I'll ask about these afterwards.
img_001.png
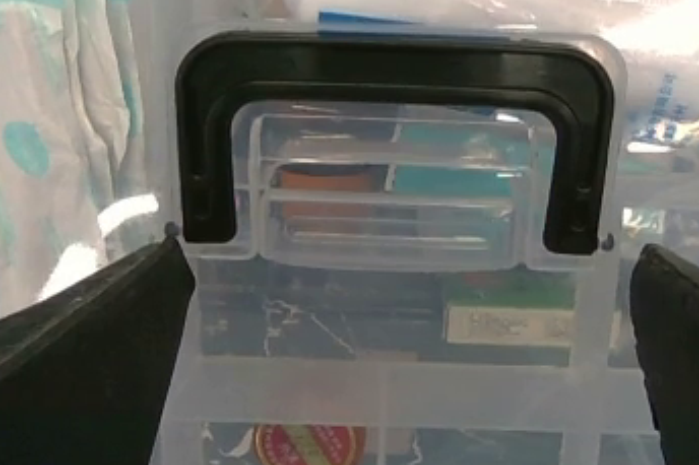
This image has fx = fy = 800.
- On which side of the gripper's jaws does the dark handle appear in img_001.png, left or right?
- Left
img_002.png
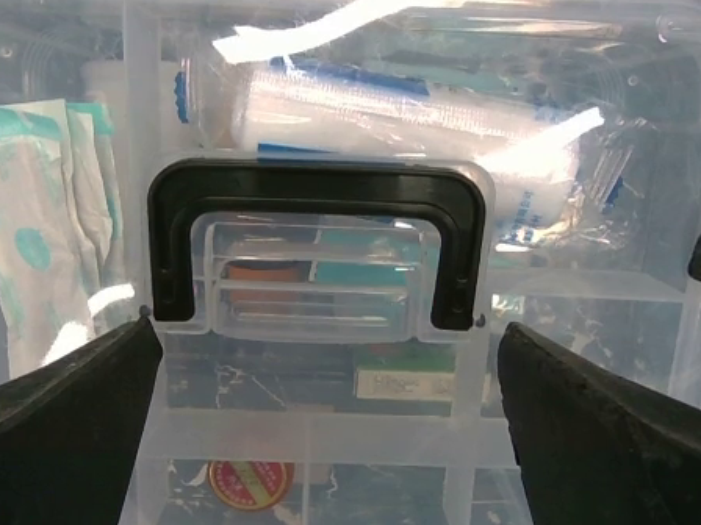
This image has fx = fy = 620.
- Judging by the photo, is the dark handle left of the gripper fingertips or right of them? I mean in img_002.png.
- Left
